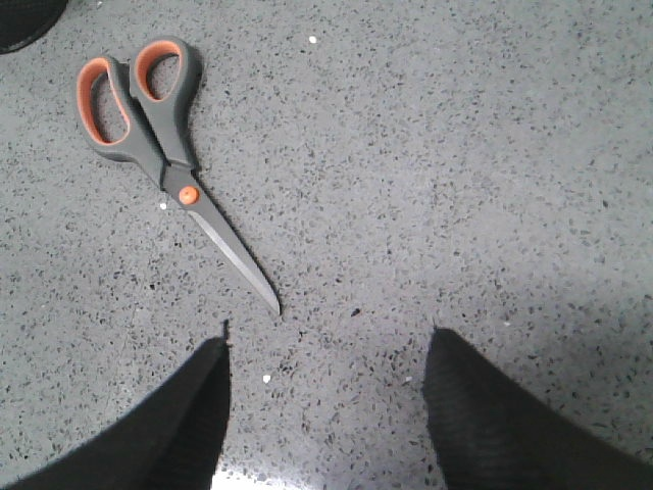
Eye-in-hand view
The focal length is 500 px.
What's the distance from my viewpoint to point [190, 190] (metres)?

Maybe 0.261 metres.

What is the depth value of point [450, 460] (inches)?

Approximately 3.9 inches.

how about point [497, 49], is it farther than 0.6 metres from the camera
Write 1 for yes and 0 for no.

0

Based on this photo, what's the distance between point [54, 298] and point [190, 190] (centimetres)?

The distance is about 9.2 centimetres.

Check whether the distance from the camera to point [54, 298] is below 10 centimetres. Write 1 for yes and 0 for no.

0

